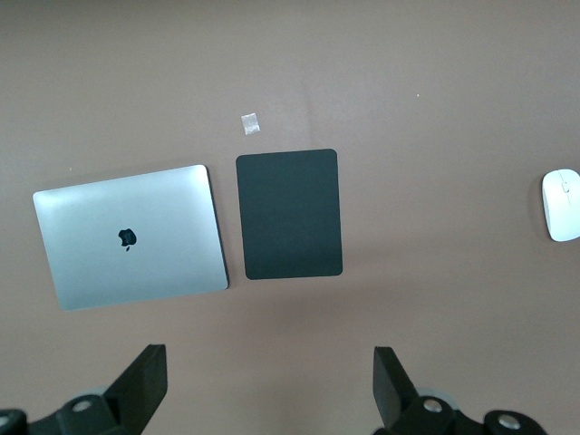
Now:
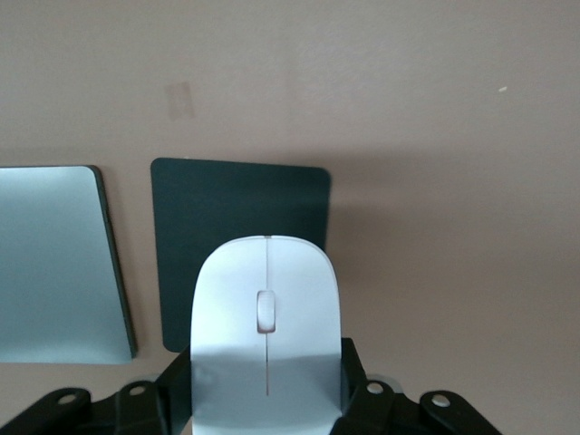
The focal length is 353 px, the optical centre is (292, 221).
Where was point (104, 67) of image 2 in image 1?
[209, 111]
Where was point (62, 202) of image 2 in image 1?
[186, 187]
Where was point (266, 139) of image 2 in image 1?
[299, 137]
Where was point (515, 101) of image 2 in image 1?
[426, 100]
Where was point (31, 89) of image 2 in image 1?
[170, 127]
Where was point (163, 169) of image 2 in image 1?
[243, 161]
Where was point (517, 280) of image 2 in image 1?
[453, 199]
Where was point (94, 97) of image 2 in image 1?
[204, 127]
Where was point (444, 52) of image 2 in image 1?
[385, 81]
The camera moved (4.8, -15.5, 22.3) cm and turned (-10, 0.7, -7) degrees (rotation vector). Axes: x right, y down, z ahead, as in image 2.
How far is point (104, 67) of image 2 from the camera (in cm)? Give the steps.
In image 1: (209, 111)
Lens distortion: small
Corrected for the turn = (209, 111) rotated by (10, -0.7, 7) degrees = (217, 28)
Shift in x = 217 − 104 = 113 px
Pixels from centre = 217 − 292 = -75 px
Depth = (focal length × move right − pixels from centre × move ahead) / shift = (353 × 4.8 − (-75) × 22.3) / 113 = (1694.4 − (-1672.5)) / 113 = 3366.9 / 113 = 29.8 cm
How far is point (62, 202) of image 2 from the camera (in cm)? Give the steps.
In image 1: (186, 187)
Lens distortion: small
Corrected for the turn = (186, 187) rotated by (10, -0.7, 7) degrees = (186, 109)
Shift in x = 186 − 62 = 124 px
Pixels from centre = 186 − 292 = -106 px
Depth = (focal length × move right − pixels from centre × move ahead) / shift = (353 × 4.8 − (-106) × 22.3) / 124 = (1694.4 − (-2363.8)) / 124 = 4058.2 / 124 = 32.7 cm
